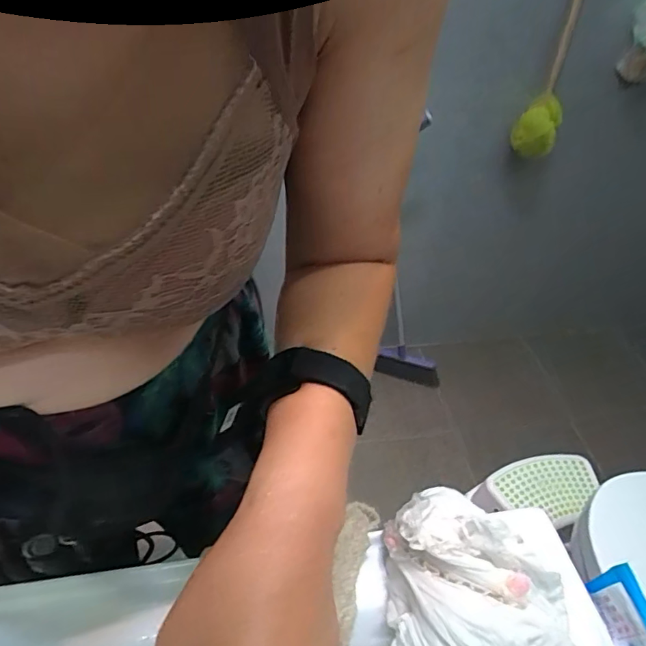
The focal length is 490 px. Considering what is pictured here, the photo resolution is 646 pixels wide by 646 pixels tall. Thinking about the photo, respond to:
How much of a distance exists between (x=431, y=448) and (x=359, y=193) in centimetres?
136.9

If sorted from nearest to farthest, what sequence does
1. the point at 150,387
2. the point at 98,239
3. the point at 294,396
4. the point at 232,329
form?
the point at 98,239 → the point at 294,396 → the point at 150,387 → the point at 232,329

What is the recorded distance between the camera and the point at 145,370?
1.062ft

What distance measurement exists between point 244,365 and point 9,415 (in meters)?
0.211

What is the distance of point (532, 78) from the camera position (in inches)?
46.50

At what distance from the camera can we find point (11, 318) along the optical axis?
0.212 m

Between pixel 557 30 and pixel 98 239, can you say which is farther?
pixel 557 30

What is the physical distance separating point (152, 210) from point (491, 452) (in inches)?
55.94

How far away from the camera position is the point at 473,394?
1.624 metres

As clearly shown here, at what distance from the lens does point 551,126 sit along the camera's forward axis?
3.895 feet

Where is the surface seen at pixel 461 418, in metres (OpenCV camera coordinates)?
(0.451, 0.316, 1.560)

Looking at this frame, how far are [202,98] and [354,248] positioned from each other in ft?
0.498

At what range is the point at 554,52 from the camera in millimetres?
1145

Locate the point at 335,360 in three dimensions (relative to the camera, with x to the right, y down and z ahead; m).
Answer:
(0.007, 0.023, 0.280)

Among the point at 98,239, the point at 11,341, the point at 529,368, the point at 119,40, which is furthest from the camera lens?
the point at 529,368

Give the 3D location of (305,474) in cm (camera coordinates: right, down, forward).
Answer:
(-0.8, 7.5, 23.4)

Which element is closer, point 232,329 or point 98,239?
point 98,239

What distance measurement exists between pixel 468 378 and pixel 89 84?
5.466 feet

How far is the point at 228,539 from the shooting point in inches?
8.44

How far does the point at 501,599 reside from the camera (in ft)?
1.022

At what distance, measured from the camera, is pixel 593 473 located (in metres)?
1.206

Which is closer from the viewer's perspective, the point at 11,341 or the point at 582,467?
the point at 11,341
